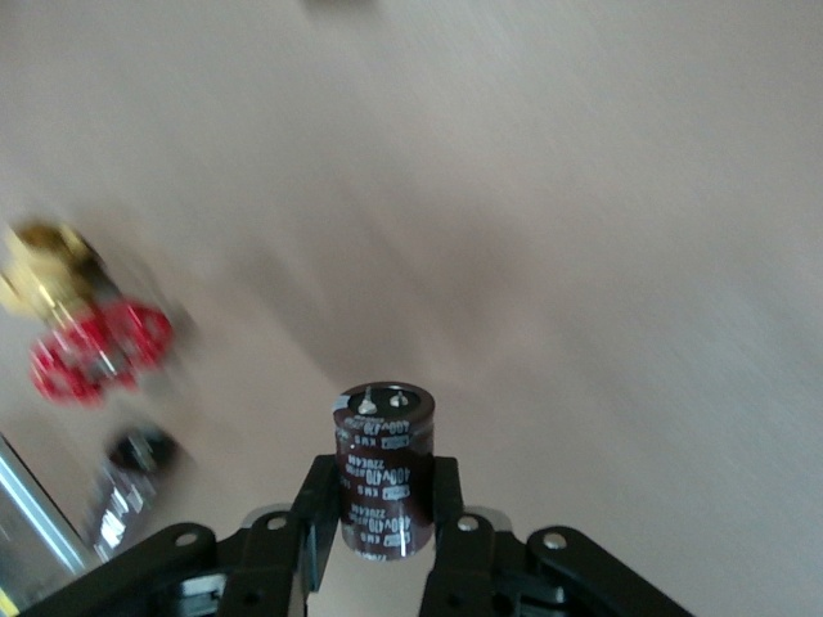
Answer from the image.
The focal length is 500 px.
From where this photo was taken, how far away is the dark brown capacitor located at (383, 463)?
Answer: 5.2 inches
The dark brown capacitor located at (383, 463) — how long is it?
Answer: 1.9 inches
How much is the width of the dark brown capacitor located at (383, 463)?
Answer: 1.0 inches
